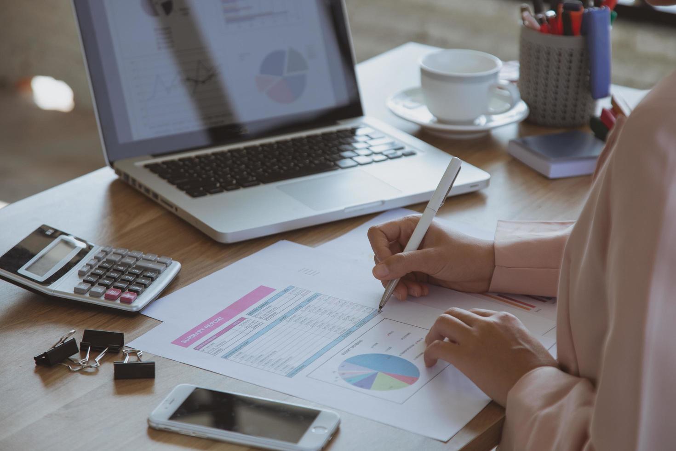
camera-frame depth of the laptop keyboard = 111.5 centimeters.
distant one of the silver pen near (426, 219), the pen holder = The pen holder.
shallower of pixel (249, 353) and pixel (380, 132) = Pixel (249, 353).
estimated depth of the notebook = 113.8 centimeters.
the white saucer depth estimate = 118.9 centimeters.
